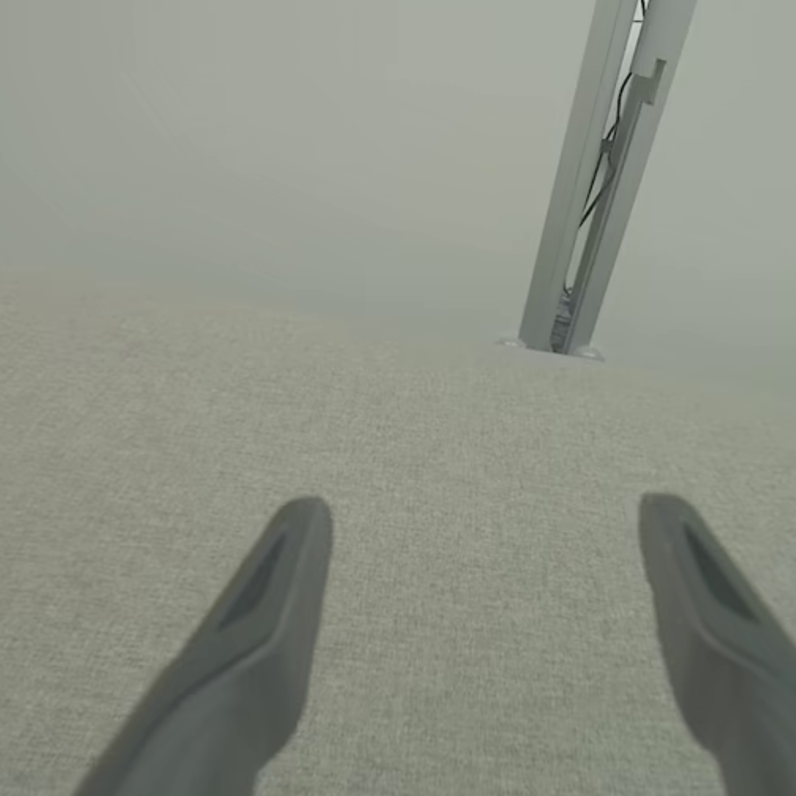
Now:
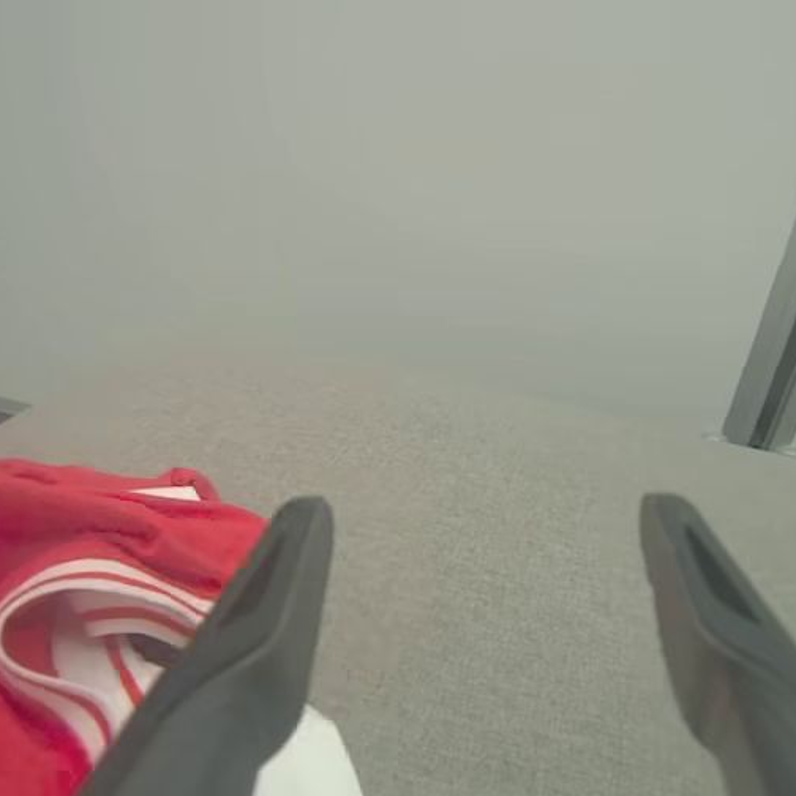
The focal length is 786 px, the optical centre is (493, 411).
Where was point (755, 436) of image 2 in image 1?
[554, 339]
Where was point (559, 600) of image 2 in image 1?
[243, 536]
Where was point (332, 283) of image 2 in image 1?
[66, 190]
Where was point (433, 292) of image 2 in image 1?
[187, 196]
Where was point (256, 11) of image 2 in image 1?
out of view
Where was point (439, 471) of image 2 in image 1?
[126, 395]
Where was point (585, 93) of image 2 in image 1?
out of view
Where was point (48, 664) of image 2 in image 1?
out of view
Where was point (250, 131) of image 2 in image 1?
out of view
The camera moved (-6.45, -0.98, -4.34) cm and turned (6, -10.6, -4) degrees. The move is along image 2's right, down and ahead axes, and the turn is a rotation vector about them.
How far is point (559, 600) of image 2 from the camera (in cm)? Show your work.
In image 1: (243, 536)
Lens distortion: small
With the camera's turn undone = (243, 536) rotated by (-6, 10.6, 4) degrees = (382, 603)
Disparity in x = 382 - 559 = -177 px
Pixels from centre = 382 - 493 = -111 px
Depth = (focal length * move right - pixels from centre * move ahead) / disparity = (786 * (-6.45) - (-111) * (-4.34)) / (-177) = (-5069.7 - 481.74) / (-177) = -5551.44 / (-177) = 31.4 cm
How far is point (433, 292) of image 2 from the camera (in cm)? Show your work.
In image 1: (187, 196)
Lens distortion: small
With the camera's turn undone = (187, 196) rotated by (-6, 10.6, 4) degrees = (361, 276)
Disparity in x = 361 - 433 = -72 px
Pixels from centre = 361 - 493 = -132 px
Depth = (focal length * move right - pixels from centre * move ahead) / disparity = (786 * (-6.45) - (-132) * (-4.34)) / (-72) = (-5069.7 - 572.88) / (-72) = -5642.58 / (-72) = 78.4 cm
